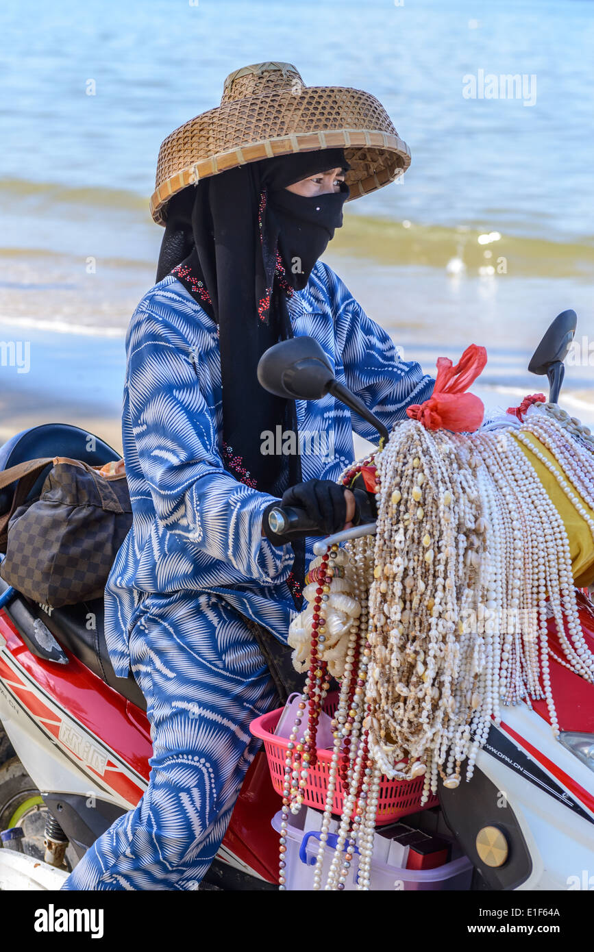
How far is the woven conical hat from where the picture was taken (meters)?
Close to 2.41 m.
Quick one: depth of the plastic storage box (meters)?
Somewhere near 2.25 m.
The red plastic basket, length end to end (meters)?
It's about 0.29 m long.
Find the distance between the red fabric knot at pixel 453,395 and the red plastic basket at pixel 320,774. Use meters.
I get 0.60 m.
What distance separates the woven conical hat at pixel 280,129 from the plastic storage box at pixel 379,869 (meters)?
Best guess: 1.18 m.
